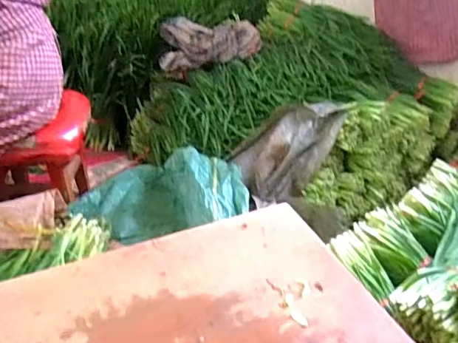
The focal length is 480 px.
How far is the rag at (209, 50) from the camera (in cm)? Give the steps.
Opposite edges: (160, 36), (261, 38)
Real size ≈ 31.5 cm
Size in the image = sqrt((261 - 160)^2 + (38 - 36)^2) = 101 px
Distance from the camera = focal length * real size / size in the image = 480 * 31.5 / 101 = 149.7 cm
